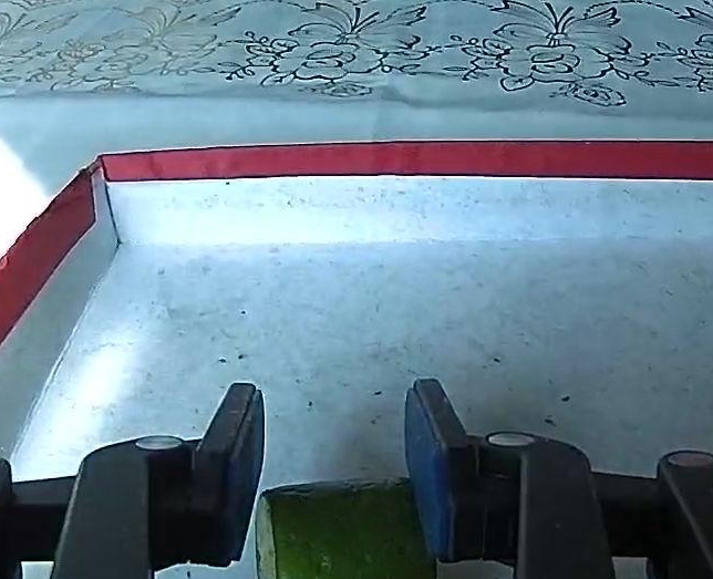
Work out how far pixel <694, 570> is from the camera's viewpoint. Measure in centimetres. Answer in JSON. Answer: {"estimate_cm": 7.9}
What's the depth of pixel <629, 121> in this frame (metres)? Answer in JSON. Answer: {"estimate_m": 0.352}
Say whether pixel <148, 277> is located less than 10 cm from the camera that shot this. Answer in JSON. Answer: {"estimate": false}
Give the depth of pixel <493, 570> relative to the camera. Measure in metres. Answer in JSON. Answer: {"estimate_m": 0.169}
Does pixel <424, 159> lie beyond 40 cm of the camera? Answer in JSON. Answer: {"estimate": false}
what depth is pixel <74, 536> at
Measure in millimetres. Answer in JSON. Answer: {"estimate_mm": 81}
